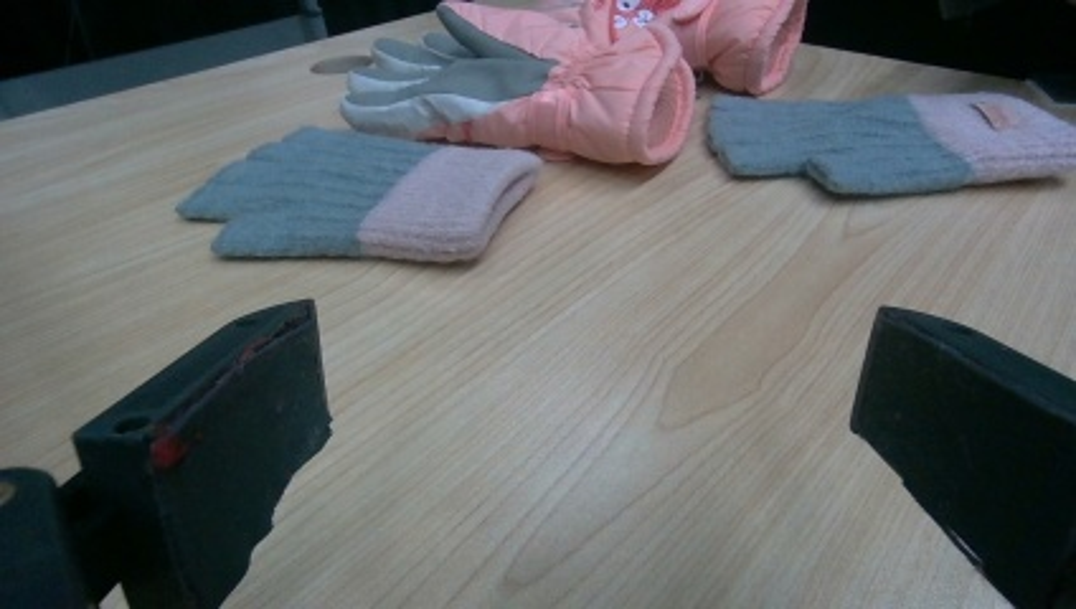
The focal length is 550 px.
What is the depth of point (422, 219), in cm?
21.9
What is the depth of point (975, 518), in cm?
6.9
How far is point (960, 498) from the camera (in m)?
0.071
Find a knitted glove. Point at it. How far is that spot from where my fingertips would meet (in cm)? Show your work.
Where the fingertips would meet: at (585, 341), depth ≈ 11.4 cm
Knitted glove: at (333, 194), depth ≈ 24.7 cm
Forward = object depth - fingertip depth = 24.7 - 11.4 = 13.3 cm
Right of the fingertips ≈ -10.1 cm
Down from the fingertips ≈ -5.7 cm
Total distance = √(forward² + right² + down²) = √(13.3² + (-10.1)² + (-5.7)²) = 17.6 cm
